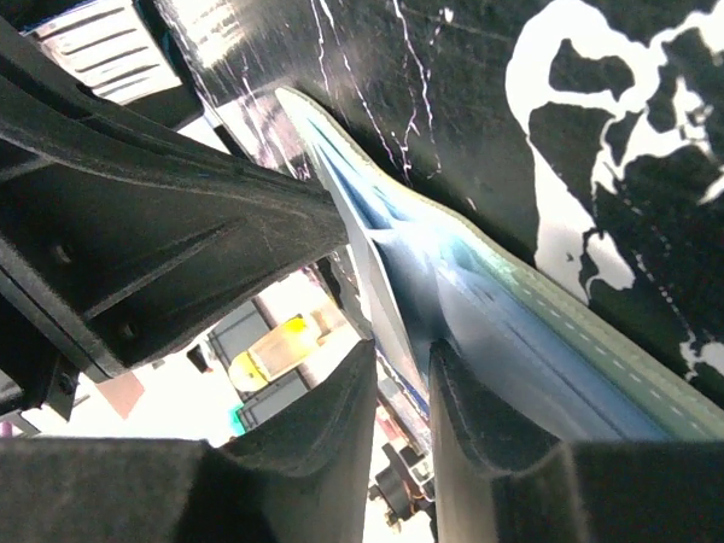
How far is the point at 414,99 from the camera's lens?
0.085 meters

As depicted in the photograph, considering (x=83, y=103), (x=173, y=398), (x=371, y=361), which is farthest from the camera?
(x=173, y=398)

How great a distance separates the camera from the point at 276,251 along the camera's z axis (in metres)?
0.165

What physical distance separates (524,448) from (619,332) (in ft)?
0.069

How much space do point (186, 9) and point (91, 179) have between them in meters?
0.140

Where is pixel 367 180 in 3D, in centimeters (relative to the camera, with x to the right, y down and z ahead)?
(0.1, -2.0, 11.5)

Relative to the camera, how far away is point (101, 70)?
1.236 feet

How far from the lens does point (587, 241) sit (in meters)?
0.064

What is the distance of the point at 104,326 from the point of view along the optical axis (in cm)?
14.8

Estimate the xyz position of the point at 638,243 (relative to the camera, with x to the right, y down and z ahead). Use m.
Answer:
(0.031, -0.003, 0.055)

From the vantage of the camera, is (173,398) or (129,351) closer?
(129,351)

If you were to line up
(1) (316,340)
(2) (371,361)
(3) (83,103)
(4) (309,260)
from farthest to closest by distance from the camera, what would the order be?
(1) (316,340), (4) (309,260), (3) (83,103), (2) (371,361)

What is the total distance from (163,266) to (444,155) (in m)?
0.094

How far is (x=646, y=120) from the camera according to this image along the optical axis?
0.147 ft

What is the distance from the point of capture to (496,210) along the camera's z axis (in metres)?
0.081

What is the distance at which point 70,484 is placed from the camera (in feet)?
0.109

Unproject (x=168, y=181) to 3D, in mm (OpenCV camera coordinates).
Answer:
(-48, -23, 137)

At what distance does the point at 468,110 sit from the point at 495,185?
1.2cm

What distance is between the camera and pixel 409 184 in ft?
0.362

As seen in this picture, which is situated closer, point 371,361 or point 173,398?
point 371,361

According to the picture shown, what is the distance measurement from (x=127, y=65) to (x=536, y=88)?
0.389m

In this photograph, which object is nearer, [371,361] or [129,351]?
[371,361]

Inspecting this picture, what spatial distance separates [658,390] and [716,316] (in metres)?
0.016
